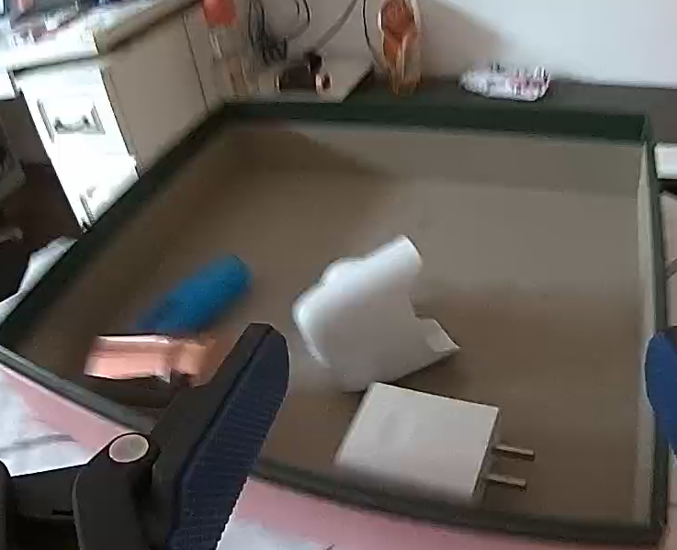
Operator: depth check: the white plug adapter at (420, 441) beyond the blue marker at (199, 294)?
A. No
B. Yes
Robot: A. No
Operator: So how far away from us is the rose-gold shiny block at (144, 355) in this picture?
A. 384mm
B. 223mm
C. 663mm
Robot: B. 223mm
Operator: Next: the spot at pixel (9, 172) or the white rounded charger at (374, 321), which is closer to the camera?
A. the white rounded charger at (374, 321)
B. the spot at pixel (9, 172)
Robot: A. the white rounded charger at (374, 321)
